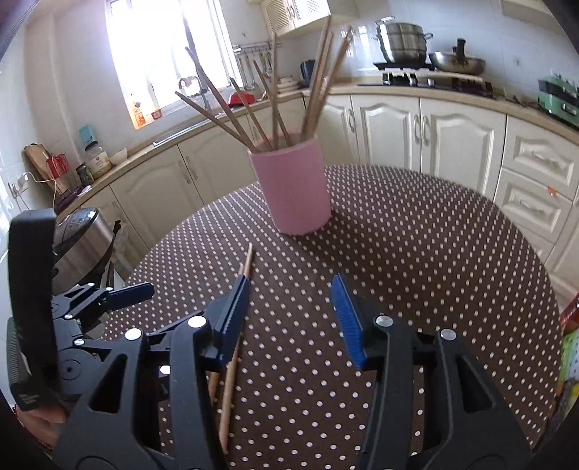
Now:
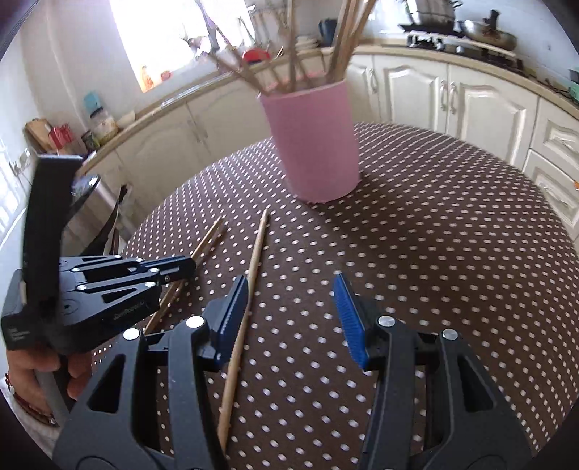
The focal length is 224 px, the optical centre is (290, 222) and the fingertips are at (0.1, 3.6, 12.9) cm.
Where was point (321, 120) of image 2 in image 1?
[297, 170]
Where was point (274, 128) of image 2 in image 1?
[260, 177]
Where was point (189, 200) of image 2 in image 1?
[190, 235]
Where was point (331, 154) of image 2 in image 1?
[306, 196]
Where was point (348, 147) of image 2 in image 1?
[321, 191]
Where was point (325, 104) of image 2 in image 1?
[301, 158]
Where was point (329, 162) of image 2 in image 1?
[305, 202]
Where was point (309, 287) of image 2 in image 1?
[298, 303]
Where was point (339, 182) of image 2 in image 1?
[315, 217]
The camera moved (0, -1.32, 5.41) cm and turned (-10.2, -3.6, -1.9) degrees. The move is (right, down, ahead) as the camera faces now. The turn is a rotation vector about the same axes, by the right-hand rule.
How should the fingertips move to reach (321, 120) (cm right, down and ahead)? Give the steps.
Same point in image 1: (297, 170)
Lens distortion: small
Without the rotation = (297, 170) rotated by (10.2, 3.6, 1.9) degrees = (315, 126)
Disparity in x = 315 - 321 = -6 px, too small to triangulate
Depth ≈ 15.3 cm
Right of the camera ≈ 2.3 cm
Down from the camera ≈ -7.6 cm
From the fingertips = (right, down, depth) - fingertips = (2.3, -7.6, 15.3) - (0.1, 3.6, 12.9) = (2.2, -11.2, 2.4) cm
Between the fingers? no
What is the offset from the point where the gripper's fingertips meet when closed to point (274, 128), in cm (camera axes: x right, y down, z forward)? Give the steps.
Same point in image 1: (260, 177)
Lens distortion: small
Without the rotation = (260, 177) rotated by (10.2, 3.6, 1.9) degrees = (275, 133)
Disparity in y = 133 - 128 = 5 px, too small to triangulate
Depth ≈ 17.0 cm
Right of the camera ≈ -1.3 cm
Down from the camera ≈ -7.7 cm
From the fingertips = (right, down, depth) - fingertips = (-1.3, -7.7, 17.0) - (0.1, 3.6, 12.9) = (-1.4, -11.3, 4.1) cm
Between the fingers? no
